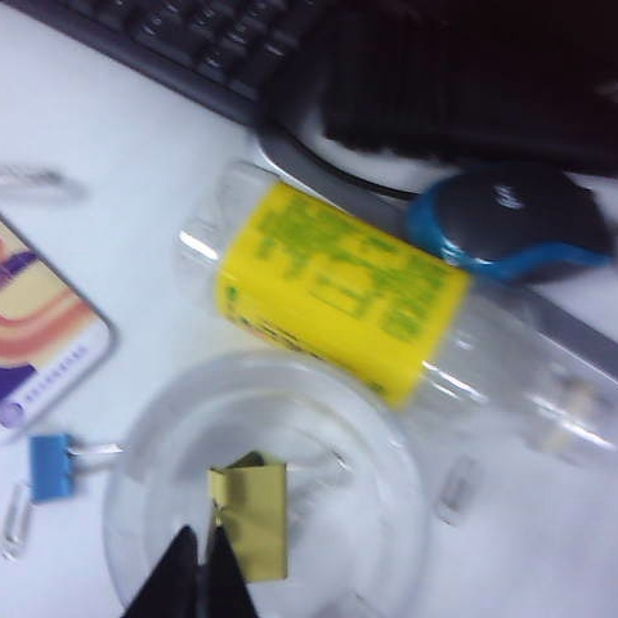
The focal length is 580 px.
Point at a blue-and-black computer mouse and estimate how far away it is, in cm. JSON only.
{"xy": [511, 219], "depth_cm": 24.0}
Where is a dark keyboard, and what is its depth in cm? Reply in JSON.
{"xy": [189, 39], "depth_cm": 29.5}
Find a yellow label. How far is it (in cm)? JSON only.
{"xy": [344, 290], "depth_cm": 21.1}
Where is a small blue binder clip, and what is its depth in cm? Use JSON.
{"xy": [50, 466], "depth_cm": 23.5}
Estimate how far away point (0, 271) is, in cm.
27.0
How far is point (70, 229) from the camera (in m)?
0.284
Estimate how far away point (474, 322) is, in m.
0.215
